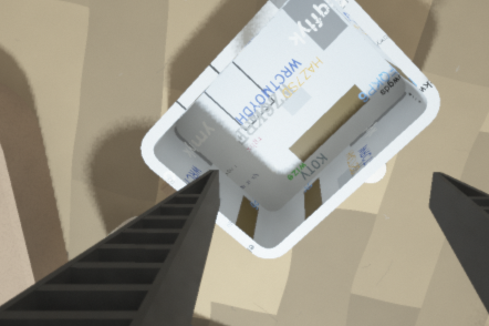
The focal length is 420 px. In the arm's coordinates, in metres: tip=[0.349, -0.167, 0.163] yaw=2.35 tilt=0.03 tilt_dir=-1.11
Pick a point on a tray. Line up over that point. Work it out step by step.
Tray: at (293, 114)
Where the gripper would land: (315, 120)
Offset right in the image ≈ -0.014 m
Offset up in the image ≈ 0.003 m
Image right, in the arm's axes = (cos(yaw), sin(yaw)) = (cos(2.35), sin(2.35)) = (-0.703, 0.711)
Image up, in the arm's axes = (-sin(yaw), cos(yaw)) = (-0.711, -0.703)
Move = offset right × image right + offset up × image up = -0.014 × (-0.703, 0.711) + 0.003 × (-0.711, -0.703) = (0.008, -0.012) m
Goal = tip + move = (0.349, -0.167) + (0.008, -0.012) = (0.357, -0.179) m
Length of the move = √(0.008² + (-0.012)²) = 0.014 m
Lined up before moving (within 0.02 m)? 0.014 < 0.02, so yes
